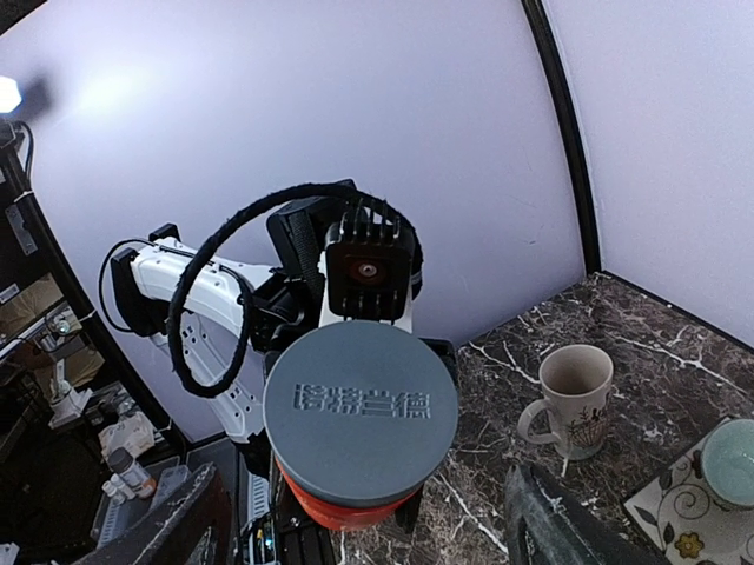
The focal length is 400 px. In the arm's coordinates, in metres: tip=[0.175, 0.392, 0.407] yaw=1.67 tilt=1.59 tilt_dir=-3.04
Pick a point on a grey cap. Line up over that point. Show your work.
Grey cap: at (362, 399)
Where the gripper would land: (367, 488)
Gap right in the picture ≈ 0.005 m
Gap up in the picture ≈ 0.016 m
Picture right, in the arm's axes = (cos(yaw), sin(yaw)) = (cos(1.67), sin(1.67)) = (-0.099, 0.995)
Picture up, in the arm's axes = (-sin(yaw), cos(yaw)) = (-0.995, -0.099)
Move = gap right · picture right + gap up · picture up = 0.005 · (-0.099, 0.995) + 0.016 · (-0.995, -0.099) = (-0.016, 0.003) m
New position = tip + move = (0.175, 0.392) + (-0.016, 0.003) = (0.159, 0.395) m
Length of the move = √((-0.016)² + 0.003²) = 0.016 m
Already lined up (within 0.02 m)? 0.016 < 0.02, so yes
